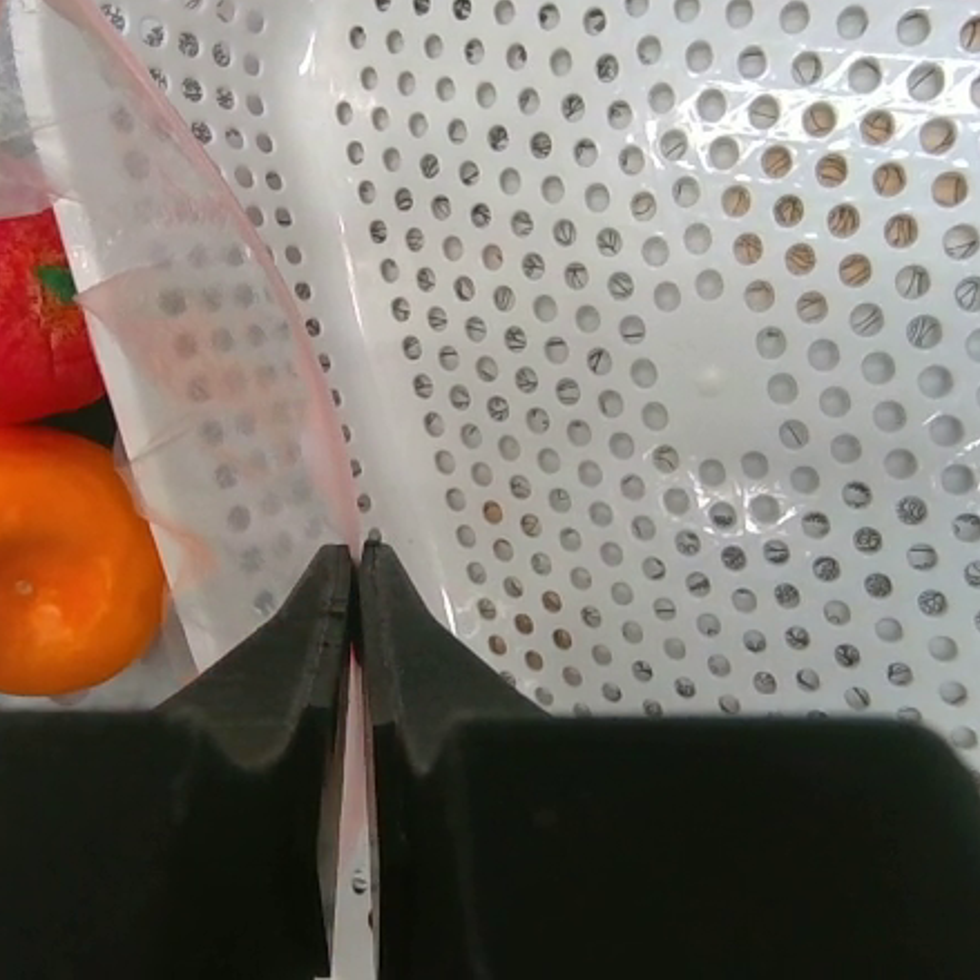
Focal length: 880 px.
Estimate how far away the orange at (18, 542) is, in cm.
25.8
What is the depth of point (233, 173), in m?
0.24
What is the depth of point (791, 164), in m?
0.21
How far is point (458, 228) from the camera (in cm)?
24.8
